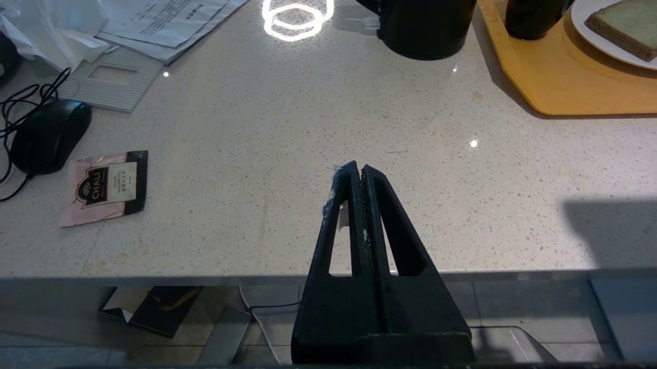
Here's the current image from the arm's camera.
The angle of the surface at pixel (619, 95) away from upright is 90 deg.
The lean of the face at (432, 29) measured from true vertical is 6 deg.
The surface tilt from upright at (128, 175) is 82 deg.
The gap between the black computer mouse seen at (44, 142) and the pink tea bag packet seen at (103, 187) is 0.3 inches.
